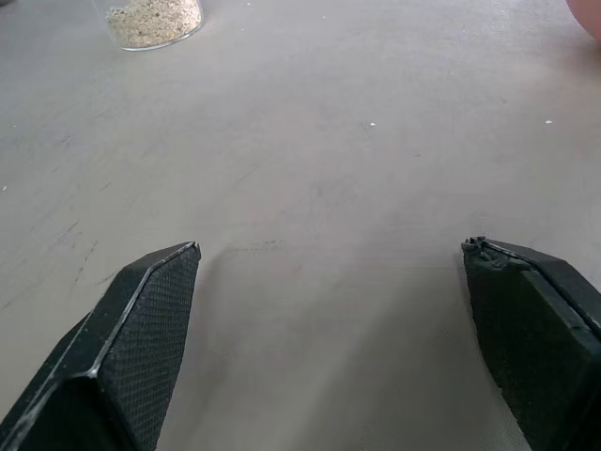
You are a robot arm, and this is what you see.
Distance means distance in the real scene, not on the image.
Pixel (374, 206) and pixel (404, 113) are 52 mm apart.
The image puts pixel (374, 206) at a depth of 121 mm.
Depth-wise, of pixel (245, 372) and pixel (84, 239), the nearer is pixel (245, 372).
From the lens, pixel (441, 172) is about 126 mm away.
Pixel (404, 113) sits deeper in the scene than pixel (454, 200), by 32 mm.
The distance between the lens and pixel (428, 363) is 88 mm.
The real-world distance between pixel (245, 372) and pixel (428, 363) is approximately 45 mm.
